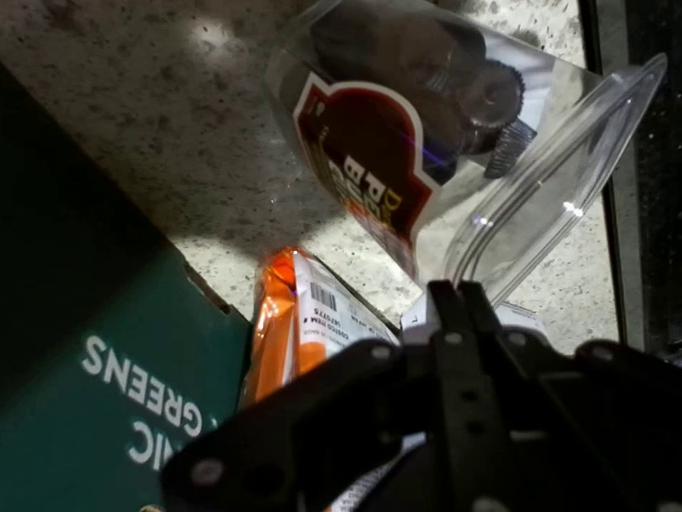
The distance from the camera to the spot at (x=42, y=139) is 11.0in.
The distance between the lens and the spot at (x=158, y=119) is 11.9in.
Ranking the spot at (x=302, y=230) and the spot at (x=669, y=339) by depth, the farther comes out as the spot at (x=669, y=339).
In this image, the depth of the spot at (x=388, y=437) is roughly 4.8in.
The camera depth at the spot at (x=242, y=98) is 11.8in.
